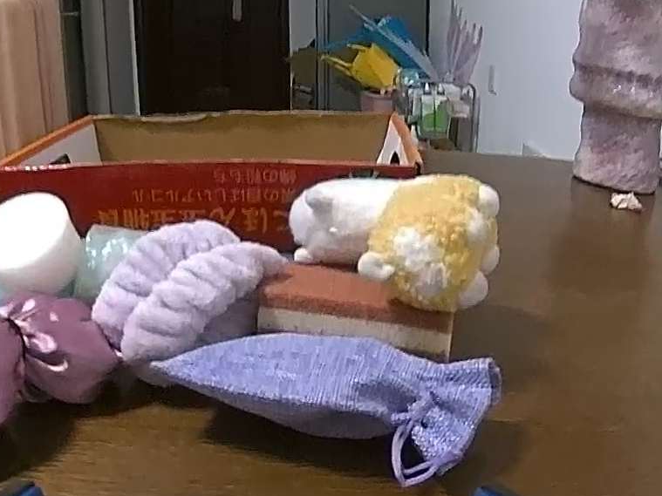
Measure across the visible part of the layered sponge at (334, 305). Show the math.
True size ~ 9.8 cm
Edge pixels: (259, 294), (453, 324)
Size in pixels = sqrt((453 - 259)**2 + (324 - 294)**2) = 196 px
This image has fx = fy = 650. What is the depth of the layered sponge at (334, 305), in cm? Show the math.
Distance = focal length * true size / size in pixels = 650 * 9.8 / 196 = 32.5 cm
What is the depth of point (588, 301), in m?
0.405
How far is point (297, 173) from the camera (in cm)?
44.6
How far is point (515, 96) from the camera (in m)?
1.675
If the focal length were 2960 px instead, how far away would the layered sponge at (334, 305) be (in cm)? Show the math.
Distance = focal length * true size / size in pixels = 2960 * 9.8 / 196 = 148.0 cm
